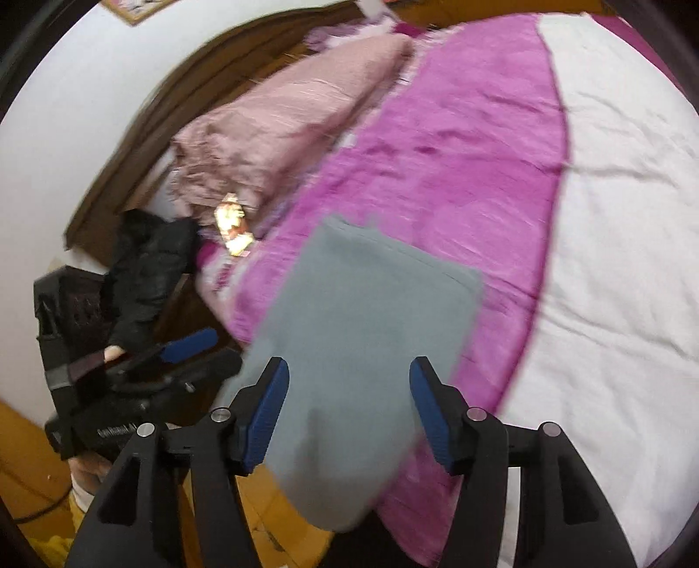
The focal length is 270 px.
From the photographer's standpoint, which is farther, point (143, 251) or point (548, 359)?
point (143, 251)

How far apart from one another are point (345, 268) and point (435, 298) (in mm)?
69

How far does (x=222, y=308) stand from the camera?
44.0 cm

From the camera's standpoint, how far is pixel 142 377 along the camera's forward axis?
6.48 inches

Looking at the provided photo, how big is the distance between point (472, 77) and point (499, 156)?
1.012ft

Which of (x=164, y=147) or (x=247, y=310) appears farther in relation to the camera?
(x=164, y=147)

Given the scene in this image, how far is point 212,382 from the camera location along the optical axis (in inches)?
5.33

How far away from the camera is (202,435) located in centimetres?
6.1

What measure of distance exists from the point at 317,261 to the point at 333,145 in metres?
0.414

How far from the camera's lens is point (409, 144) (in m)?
0.336

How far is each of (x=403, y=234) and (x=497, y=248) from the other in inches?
3.62

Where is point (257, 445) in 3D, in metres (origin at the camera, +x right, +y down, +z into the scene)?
(-0.029, 0.048, 0.071)

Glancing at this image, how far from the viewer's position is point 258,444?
7.2cm

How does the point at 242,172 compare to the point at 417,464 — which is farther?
the point at 242,172

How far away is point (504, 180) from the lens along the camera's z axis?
0.213 meters

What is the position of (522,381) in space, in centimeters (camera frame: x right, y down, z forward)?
(9.9, 5.1, 12.5)

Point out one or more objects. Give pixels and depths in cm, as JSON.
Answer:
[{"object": "black garment", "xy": [153, 271], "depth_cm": 57.2}]

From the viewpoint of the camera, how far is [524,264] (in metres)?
0.163
